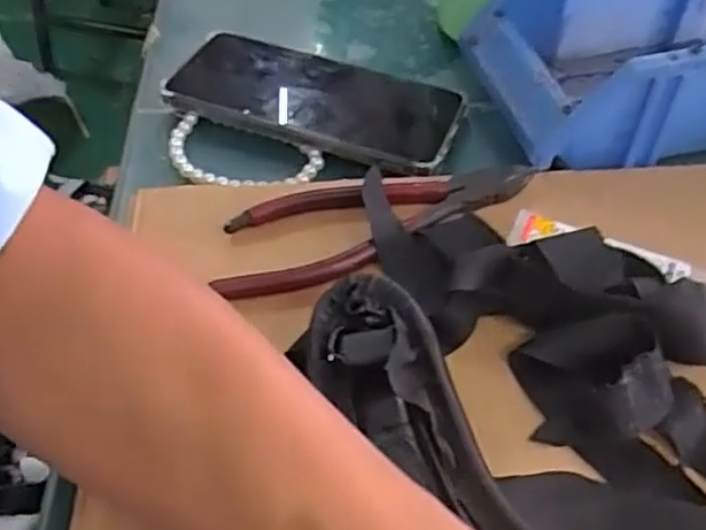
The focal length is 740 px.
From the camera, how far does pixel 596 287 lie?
0.307m

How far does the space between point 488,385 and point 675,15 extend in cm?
30.8

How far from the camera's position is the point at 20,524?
3.273 ft

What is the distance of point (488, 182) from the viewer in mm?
371

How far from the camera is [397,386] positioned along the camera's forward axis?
0.866ft

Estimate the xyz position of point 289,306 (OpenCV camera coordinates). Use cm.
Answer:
(-2.8, 1.8, 33.3)

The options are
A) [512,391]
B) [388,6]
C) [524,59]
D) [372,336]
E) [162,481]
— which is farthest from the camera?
[388,6]

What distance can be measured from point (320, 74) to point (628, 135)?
0.581 feet

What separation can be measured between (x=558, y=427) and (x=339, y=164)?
0.590 ft

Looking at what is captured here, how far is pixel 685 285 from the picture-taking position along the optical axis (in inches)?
12.02

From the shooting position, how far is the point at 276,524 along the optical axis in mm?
193

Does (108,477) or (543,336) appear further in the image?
(543,336)

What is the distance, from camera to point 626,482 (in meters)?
0.281

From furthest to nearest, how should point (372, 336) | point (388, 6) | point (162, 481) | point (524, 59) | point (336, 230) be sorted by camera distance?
point (388, 6)
point (524, 59)
point (336, 230)
point (372, 336)
point (162, 481)

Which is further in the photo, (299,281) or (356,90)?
(356,90)

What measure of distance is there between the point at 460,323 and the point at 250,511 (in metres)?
0.144

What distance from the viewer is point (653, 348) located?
288mm

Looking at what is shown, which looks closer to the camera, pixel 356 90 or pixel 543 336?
pixel 543 336

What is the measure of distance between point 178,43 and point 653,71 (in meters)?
0.290

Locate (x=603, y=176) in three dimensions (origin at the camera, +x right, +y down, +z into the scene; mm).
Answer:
(130, -46, 385)

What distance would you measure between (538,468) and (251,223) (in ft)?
0.556

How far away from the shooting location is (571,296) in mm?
309

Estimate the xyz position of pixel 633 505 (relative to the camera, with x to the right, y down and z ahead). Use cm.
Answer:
(10.1, 8.6, 27.2)
